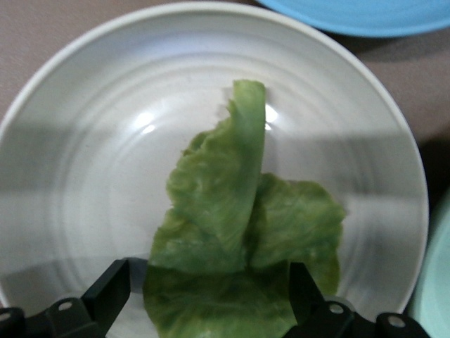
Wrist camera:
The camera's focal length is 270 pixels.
1. Which direction, up or down in its own view, must the hand go to point right at the blue plate located at x=360, y=17?
up
2. Work out how far the blue plate located at x=360, y=17 is from the camera's viewpoint.
118 mm
3. How far do the fingertips need to slide left or right to match up with the blue plate located at x=360, y=17?
68 mm to the right
